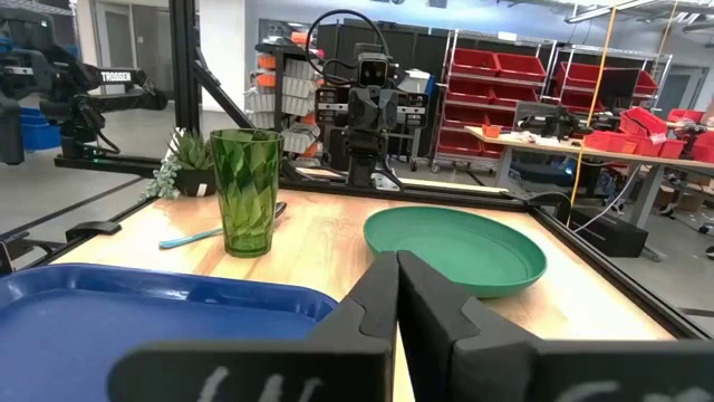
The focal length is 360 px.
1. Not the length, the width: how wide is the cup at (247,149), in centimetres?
A gripper closing on the cup at (247,149) needs an opening of about 7.0 cm.
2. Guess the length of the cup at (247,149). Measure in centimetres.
At its longest, the cup at (247,149) measures roughly 17.0 cm.
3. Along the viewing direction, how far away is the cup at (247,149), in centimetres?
The camera sees the cup at (247,149) at a depth of 42.3 cm.
